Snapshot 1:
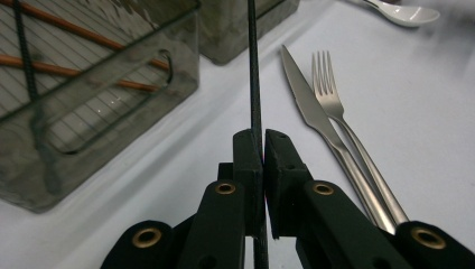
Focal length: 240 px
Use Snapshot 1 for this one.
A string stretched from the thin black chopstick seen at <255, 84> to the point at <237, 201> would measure 7.9 cm.
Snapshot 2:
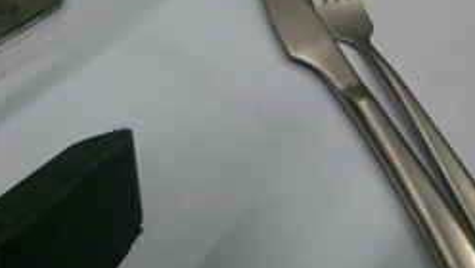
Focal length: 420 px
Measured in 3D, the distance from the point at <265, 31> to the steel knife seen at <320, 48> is 2.7 cm.
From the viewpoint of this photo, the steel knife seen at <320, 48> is 16.5 cm away.
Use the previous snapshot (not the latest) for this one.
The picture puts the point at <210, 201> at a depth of 6.5 cm.
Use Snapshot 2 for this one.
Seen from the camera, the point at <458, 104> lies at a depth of 15.3 cm.
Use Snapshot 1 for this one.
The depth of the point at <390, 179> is 19.3 cm.
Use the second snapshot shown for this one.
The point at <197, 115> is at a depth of 15.4 cm.
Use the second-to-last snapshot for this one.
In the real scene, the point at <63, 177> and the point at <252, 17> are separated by 15.7 cm, point to point.
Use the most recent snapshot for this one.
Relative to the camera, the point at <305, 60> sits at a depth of 16.3 cm.
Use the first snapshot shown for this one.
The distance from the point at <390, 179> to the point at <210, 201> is 18.3 cm.
